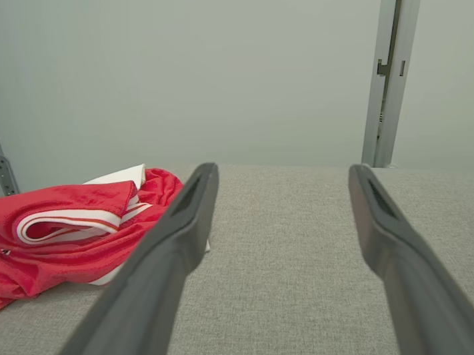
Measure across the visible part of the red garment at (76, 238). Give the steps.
Real size ≈ 9.0 cm
Edge pixels: (62, 186), (88, 282)
Apparent size = √((88 - 62)² + (282 - 186)²) = 99 px
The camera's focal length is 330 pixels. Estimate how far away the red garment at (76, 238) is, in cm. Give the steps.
Distance = focal length · real size / apparent size = 330 · 9.0 / 99 = 30.0 cm
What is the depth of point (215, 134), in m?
0.810
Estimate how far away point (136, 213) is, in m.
0.332
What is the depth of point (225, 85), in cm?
75.9
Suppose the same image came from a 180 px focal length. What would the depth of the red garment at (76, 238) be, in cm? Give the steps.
Distance = focal length · real size / apparent size = 180 · 9.0 / 99 = 16.4 cm
